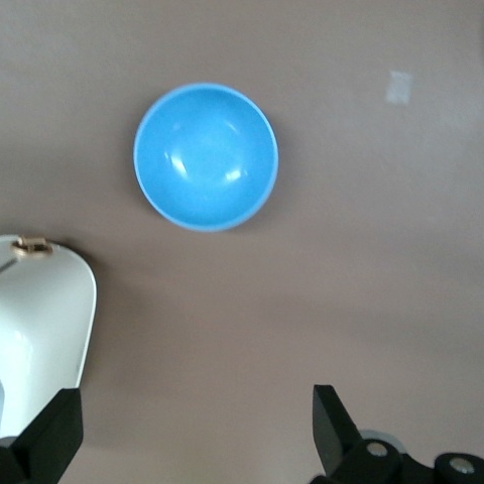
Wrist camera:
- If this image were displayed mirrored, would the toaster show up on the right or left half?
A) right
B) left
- A
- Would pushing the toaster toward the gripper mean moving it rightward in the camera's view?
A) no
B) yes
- B
